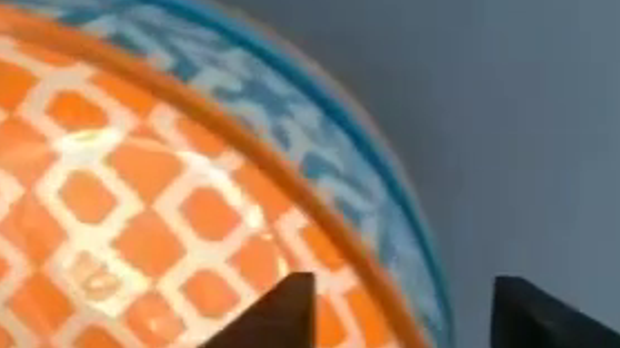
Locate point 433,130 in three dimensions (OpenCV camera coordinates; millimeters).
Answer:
(30, -11, 176)

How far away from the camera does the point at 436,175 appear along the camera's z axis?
7.04 inches

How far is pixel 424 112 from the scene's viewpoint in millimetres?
175

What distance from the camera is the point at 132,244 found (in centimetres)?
15.1

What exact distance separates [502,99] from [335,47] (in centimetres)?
4.2

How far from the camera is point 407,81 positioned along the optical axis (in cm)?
17.4

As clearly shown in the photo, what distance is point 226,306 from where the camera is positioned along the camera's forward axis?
0.494ft

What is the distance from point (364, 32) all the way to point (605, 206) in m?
0.07

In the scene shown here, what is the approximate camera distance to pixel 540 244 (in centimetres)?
17.8

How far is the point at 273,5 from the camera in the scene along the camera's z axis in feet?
0.58

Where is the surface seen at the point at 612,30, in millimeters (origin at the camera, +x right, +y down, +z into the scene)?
(68, -33, 161)

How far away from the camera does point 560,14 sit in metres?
0.16

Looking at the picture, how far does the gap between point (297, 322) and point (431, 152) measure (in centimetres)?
9.8

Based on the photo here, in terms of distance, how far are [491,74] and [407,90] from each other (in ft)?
0.07

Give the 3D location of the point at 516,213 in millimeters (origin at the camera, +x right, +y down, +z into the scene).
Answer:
(51, 10, 177)

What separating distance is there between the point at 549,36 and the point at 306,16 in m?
0.06

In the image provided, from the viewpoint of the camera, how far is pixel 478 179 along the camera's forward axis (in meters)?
0.18

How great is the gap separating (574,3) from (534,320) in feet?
0.33
